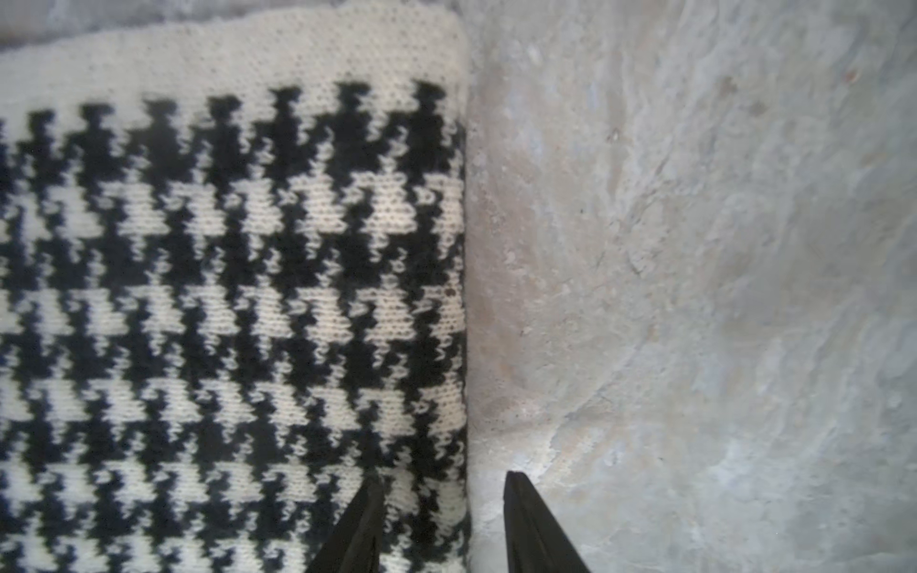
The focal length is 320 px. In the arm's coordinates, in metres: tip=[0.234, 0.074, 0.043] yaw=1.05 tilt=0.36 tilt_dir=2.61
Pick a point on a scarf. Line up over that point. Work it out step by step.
Scarf: pixel (224, 298)
Spot straight below the gripper: (450, 455)
Error right in the image ~ -0.073 m
Error up in the image ~ 0.048 m
Image right, in the arm's axes = (cos(yaw), sin(yaw)) = (cos(1.05), sin(1.05)) = (0.498, 0.867)
Image up, in the arm's axes = (-sin(yaw), cos(yaw)) = (-0.867, 0.498)
Move = error right * image right + error up * image up = -0.073 * (0.498, 0.867) + 0.048 * (-0.867, 0.498) = (-0.078, -0.039) m
Goal = tip + move = (0.234, 0.074) + (-0.078, -0.039) = (0.156, 0.035) m
Distance to move = sqrt((-0.078)**2 + (-0.039)**2) = 0.087 m
Lined up to begin with (within 0.02 m)? 0.087 >= 0.02, so no
